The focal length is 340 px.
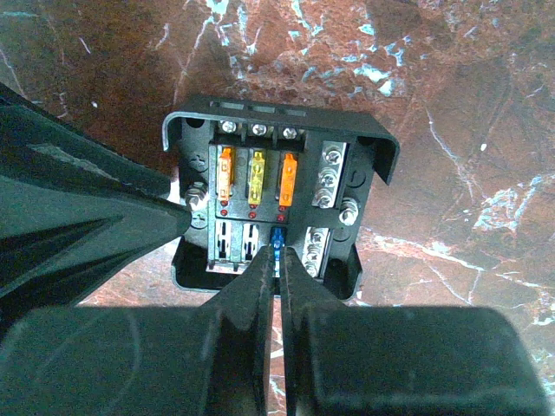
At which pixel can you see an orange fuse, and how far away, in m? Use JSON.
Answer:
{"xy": [226, 173], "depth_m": 0.136}

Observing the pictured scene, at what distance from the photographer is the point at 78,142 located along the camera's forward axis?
120 mm

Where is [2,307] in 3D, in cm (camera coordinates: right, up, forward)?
(-8.9, -3.1, 10.8)

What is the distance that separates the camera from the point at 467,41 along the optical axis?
0.14 metres

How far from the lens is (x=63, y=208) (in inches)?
3.85

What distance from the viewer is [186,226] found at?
145 mm

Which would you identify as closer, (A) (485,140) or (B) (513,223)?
(A) (485,140)

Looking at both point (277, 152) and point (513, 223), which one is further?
point (513, 223)

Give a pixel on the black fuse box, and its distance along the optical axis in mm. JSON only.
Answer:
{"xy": [277, 139], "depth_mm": 138}

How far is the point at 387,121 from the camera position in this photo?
0.15m

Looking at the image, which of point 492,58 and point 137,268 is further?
point 137,268

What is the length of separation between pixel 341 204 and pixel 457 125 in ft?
0.21

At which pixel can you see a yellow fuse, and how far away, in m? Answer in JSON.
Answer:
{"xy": [257, 173], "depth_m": 0.135}

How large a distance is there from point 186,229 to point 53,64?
87mm

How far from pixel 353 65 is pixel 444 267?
0.415ft

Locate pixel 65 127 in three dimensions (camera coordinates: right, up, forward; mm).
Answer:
(-74, 29, 117)

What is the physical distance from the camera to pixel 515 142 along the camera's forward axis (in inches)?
6.21

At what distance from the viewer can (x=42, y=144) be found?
11.1 centimetres

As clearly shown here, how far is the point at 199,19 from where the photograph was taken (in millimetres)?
132

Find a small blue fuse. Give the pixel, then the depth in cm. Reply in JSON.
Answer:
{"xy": [277, 237], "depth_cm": 15.3}

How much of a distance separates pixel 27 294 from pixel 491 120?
0.646ft
